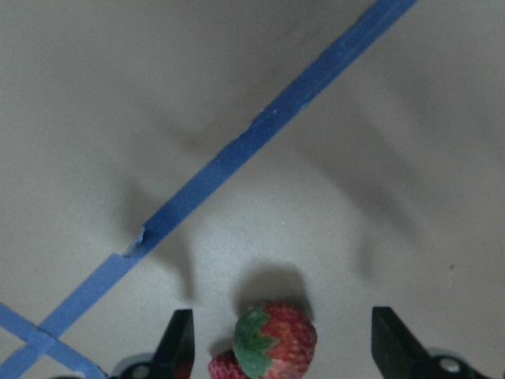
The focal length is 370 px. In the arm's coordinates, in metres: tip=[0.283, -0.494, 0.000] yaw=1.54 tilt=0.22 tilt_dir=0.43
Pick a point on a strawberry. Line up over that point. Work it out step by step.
Strawberry: at (276, 339)
Going straight down, the gripper lands at: (281, 322)
Error right in the picture: about -0.005 m
Error up in the picture: about 0.007 m, ignoring height (the point only appears below the landing spot because of the viewpoint)
Picture right, in the arm's axes = (cos(yaw), sin(yaw)) = (cos(1.54), sin(1.54)) = (0.031, 1.000)
Picture up, in the arm's axes = (-sin(yaw), cos(yaw)) = (-1.000, 0.031)
Move = error right * picture right + error up * picture up = -0.005 * (0.031, 1.000) + 0.007 * (-1.000, 0.031) = (-0.007, -0.005) m
Goal = tip + move = (0.283, -0.494) + (-0.007, -0.005) = (0.276, -0.499) m
Length of the move = sqrt((-0.007)^2 + (-0.005)^2) = 0.009 m
Lined up before moving (within 0.02 m)? 0.009 < 0.02, so yes
